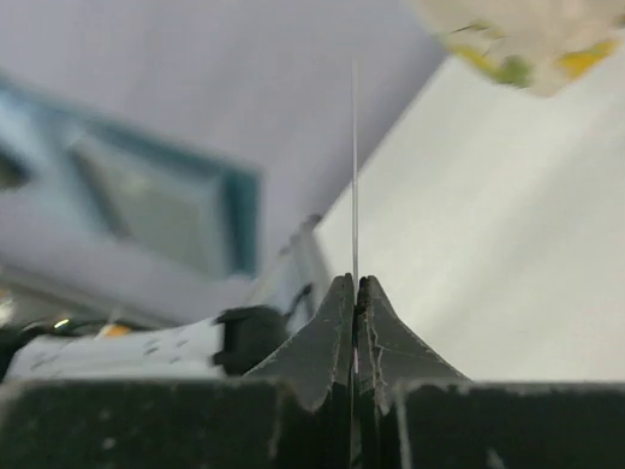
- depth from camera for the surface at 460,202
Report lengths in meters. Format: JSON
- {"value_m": 0.536}
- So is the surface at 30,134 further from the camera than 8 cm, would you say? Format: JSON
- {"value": true}
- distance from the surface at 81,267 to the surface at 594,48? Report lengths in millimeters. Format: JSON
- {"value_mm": 750}
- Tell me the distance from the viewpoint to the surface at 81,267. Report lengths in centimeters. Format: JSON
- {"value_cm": 81.6}
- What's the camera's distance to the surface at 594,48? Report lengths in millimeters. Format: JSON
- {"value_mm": 294}
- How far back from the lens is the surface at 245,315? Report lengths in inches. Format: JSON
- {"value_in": 20.9}
